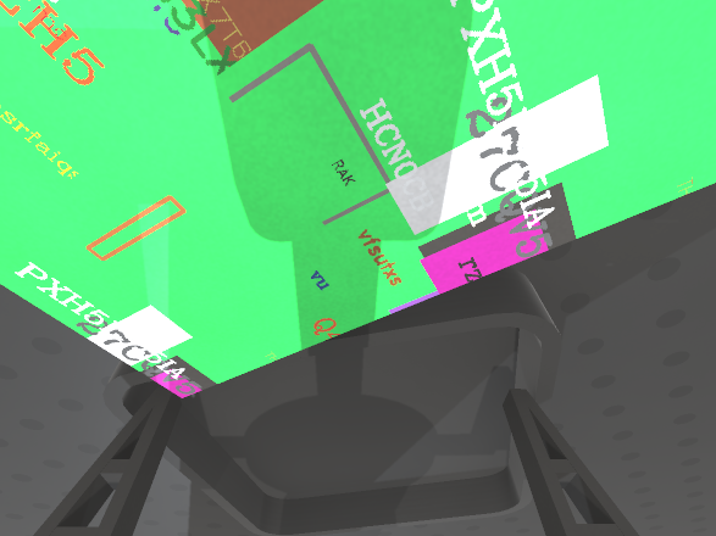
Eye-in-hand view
Operator: If I drew a straight line from the tray at [371, 418] to the point at [709, 437], how long would it be? Measure in m.
Robot: 0.154 meters
Operator: whats closer to the camera the tray at [371, 418] or the point at [333, 356]
Robot: The point at [333, 356]
Operator: How far away from the viewer does the point at [709, 437] sit? Measure in m.
Robot: 0.172 meters
Operator: Checking: how far is the point at [333, 356] from the point at [559, 416]? Measure in m.
Robot: 0.100 meters
